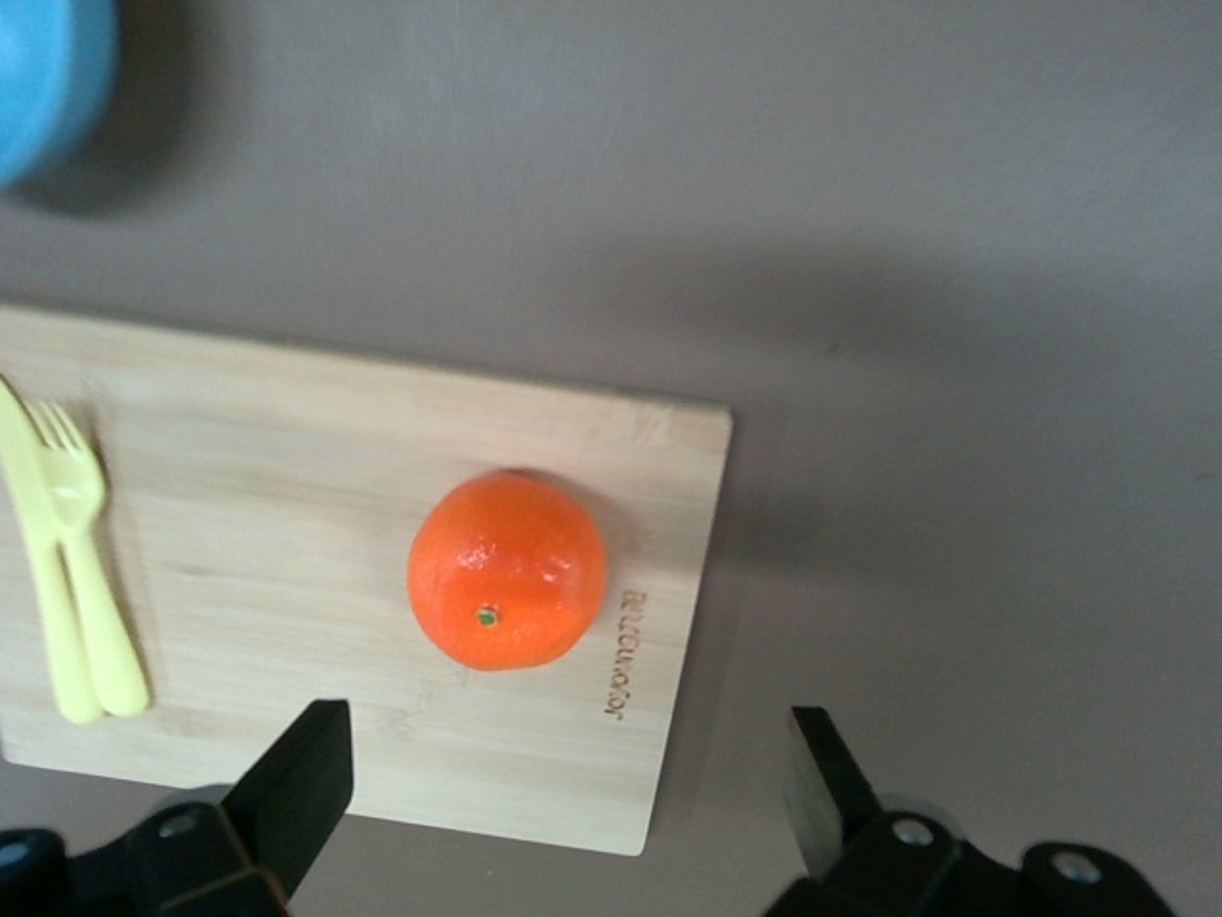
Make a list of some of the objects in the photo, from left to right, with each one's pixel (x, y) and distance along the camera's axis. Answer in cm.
yellow knife: [67, 661], 34.1 cm
yellow fork: [71, 472], 30.8 cm
wooden cutting board: [266, 505], 31.6 cm
orange fruit: [508, 570], 26.2 cm

